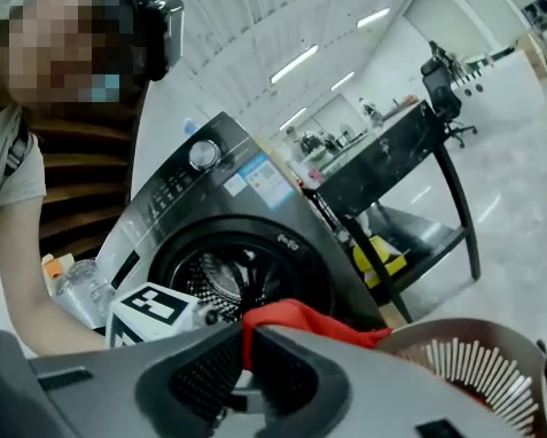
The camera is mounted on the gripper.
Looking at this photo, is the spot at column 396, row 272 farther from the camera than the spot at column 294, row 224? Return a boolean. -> true
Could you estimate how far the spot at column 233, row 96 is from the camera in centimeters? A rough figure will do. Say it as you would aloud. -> two hundred eighty-seven centimetres
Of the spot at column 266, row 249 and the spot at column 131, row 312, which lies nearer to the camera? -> the spot at column 131, row 312
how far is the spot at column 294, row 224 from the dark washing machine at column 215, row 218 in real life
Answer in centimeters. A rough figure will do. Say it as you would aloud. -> seventeen centimetres
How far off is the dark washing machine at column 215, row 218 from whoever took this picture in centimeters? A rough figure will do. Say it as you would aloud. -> thirty-five centimetres
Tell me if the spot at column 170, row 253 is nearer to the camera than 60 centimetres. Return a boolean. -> true
